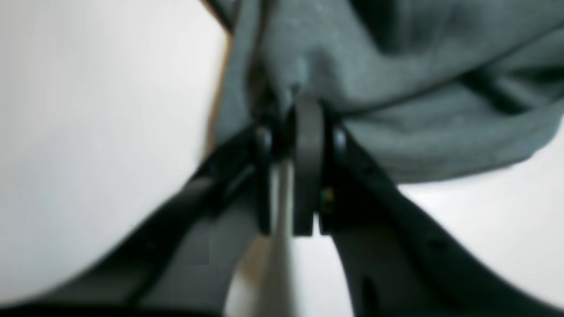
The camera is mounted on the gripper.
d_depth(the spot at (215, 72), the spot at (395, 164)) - 26 mm
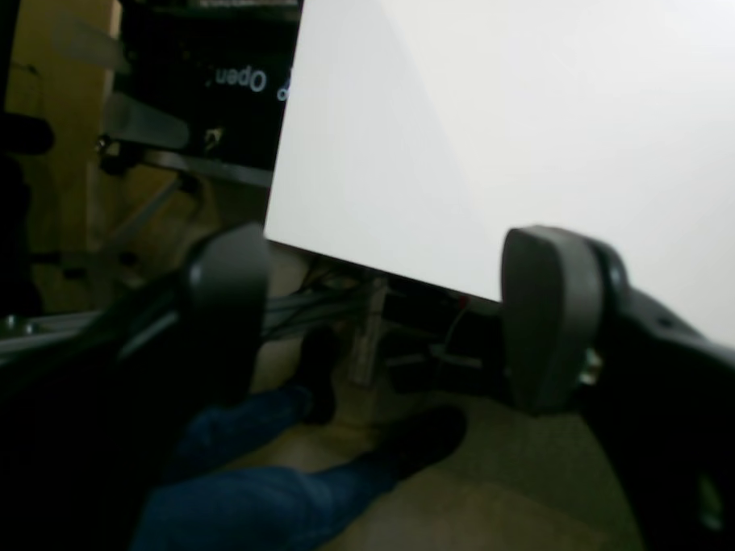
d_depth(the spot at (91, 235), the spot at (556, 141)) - 1225 mm
